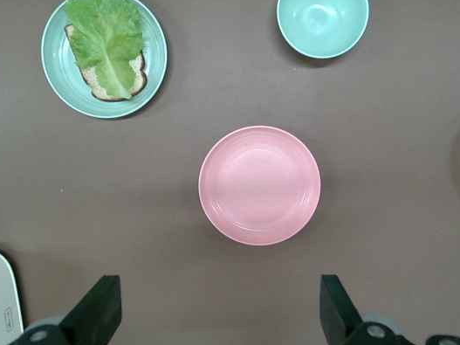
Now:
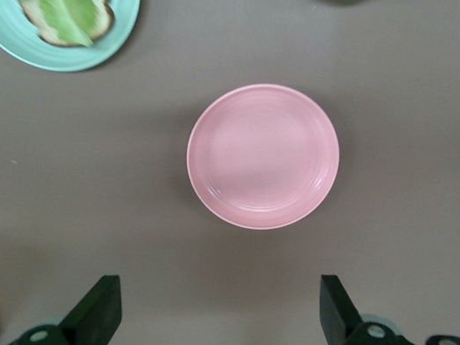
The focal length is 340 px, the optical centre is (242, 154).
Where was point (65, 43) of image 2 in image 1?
[110, 98]
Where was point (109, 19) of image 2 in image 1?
[143, 80]
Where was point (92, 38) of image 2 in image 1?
[131, 94]
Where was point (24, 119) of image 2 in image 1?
[73, 155]
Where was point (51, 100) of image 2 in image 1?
[95, 141]
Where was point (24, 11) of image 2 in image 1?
[83, 77]
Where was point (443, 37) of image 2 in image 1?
[396, 88]
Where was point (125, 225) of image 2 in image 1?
[146, 244]
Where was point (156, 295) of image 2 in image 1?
[170, 310]
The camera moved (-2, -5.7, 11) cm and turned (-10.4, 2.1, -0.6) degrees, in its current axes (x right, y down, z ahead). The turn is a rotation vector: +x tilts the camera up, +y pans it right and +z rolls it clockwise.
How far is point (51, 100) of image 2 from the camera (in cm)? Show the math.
Match in image 1: (95, 141)
Lens distortion: small
Without the rotation = (95, 141) rotated by (10.4, -2.1, 0.6) degrees = (77, 76)
Parallax in x = 77 - 51 = 26 px
Pixels from centre = 77 - 242 = -165 px
Depth = (focal length × move right - pixels from centre × move ahead) / parallax = (340 × (-2) - (-165) × 11) / 26 = (-680 - (-1815)) / 26 = 1135 / 26 = 43.7 cm
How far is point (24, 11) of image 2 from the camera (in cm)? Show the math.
Match in image 1: (83, 77)
Lens distortion: small
Without the rotation = (83, 77) rotated by (10.4, -2.1, 0.6) degrees = (58, 4)
Parallax in x = 58 - 24 = 34 px
Pixels from centre = 58 - 242 = -184 px
Depth = (focal length × move right - pixels from centre × move ahead) / parallax = (340 × (-2) - (-184) × 11) / 34 = (-680 - (-2024)) / 34 = 1344 / 34 = 39.5 cm
